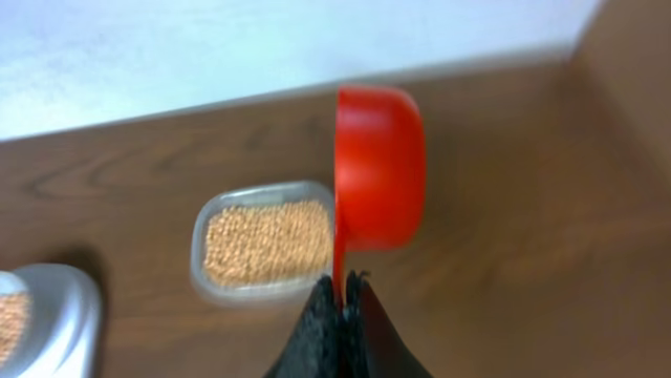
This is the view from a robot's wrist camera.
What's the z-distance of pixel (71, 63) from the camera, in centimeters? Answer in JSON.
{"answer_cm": 45.4}

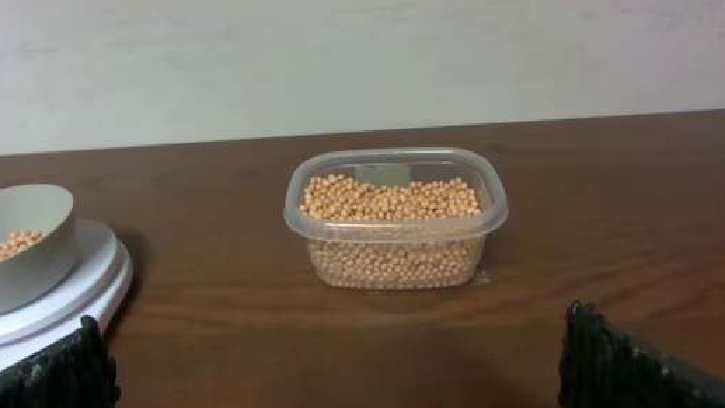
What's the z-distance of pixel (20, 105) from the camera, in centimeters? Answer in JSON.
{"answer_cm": 58.3}

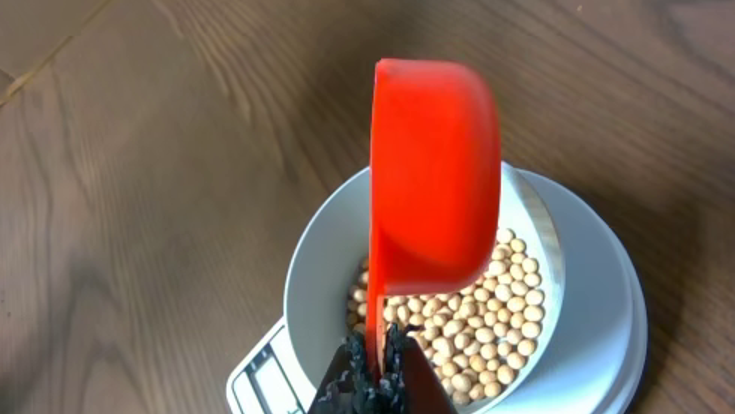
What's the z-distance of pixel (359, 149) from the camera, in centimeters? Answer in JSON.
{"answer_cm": 36.1}

